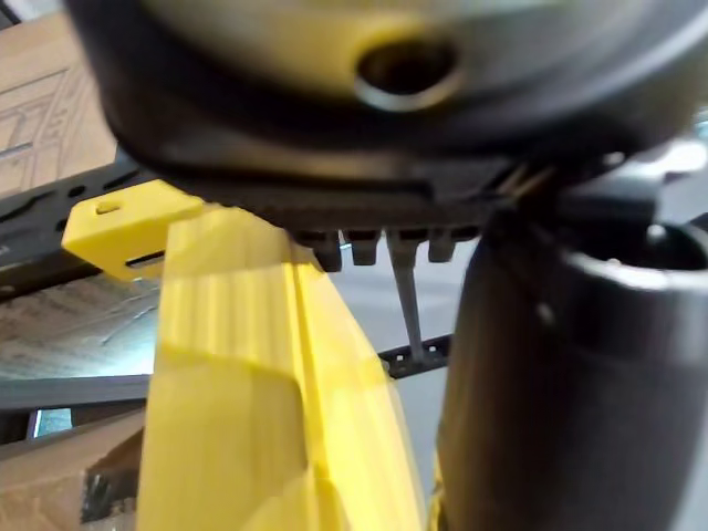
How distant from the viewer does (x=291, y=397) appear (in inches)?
3.54

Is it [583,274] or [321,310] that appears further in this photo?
[321,310]

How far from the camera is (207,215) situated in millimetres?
110

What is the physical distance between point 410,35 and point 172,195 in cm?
10.4

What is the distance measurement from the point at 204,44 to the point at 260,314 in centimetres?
7.2

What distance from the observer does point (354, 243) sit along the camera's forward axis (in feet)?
0.31

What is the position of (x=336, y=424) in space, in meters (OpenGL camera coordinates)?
(-0.010, -0.043, -0.100)

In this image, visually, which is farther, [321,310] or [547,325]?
[321,310]

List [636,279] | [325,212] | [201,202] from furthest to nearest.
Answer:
[201,202]
[325,212]
[636,279]

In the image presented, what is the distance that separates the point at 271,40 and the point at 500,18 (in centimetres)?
2.7

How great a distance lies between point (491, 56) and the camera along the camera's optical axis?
0.133 ft

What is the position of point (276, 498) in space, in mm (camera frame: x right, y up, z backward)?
(-22, -52, -79)

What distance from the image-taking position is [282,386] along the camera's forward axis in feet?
0.30

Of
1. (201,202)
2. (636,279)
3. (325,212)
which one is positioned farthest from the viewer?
(201,202)

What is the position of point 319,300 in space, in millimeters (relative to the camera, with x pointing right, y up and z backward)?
(-17, -6, -113)

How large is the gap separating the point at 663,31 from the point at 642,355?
0.04 m

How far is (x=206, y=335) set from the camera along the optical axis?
0.324ft

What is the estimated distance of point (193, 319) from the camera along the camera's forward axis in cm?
10.1

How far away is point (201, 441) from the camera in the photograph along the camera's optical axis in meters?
0.09

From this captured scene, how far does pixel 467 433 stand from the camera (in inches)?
2.44

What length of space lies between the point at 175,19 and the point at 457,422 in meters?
0.07

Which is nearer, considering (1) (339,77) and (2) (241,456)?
(1) (339,77)

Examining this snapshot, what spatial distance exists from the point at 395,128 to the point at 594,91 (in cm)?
2.6
